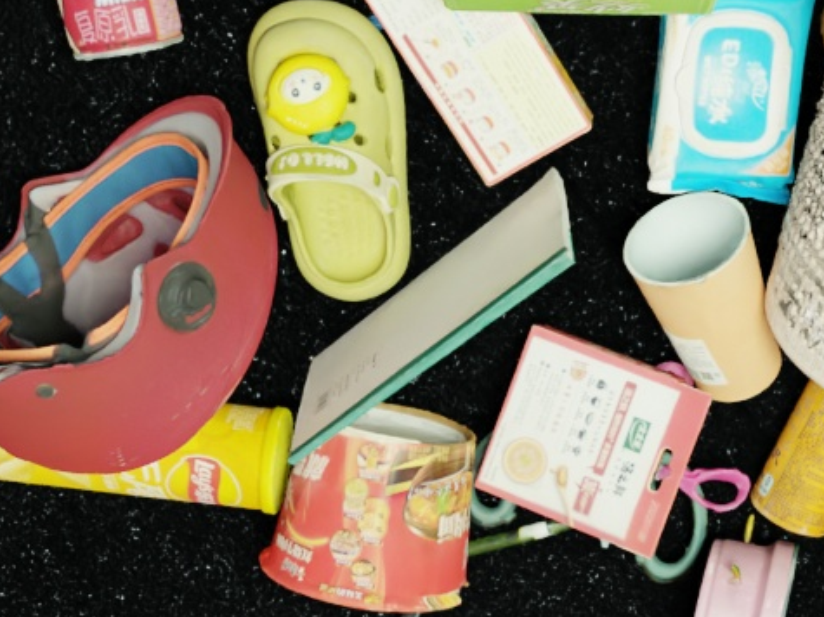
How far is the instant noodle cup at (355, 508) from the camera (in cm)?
103.0
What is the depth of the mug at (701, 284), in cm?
99.1
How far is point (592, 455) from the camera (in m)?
1.003
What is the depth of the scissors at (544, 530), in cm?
107.5
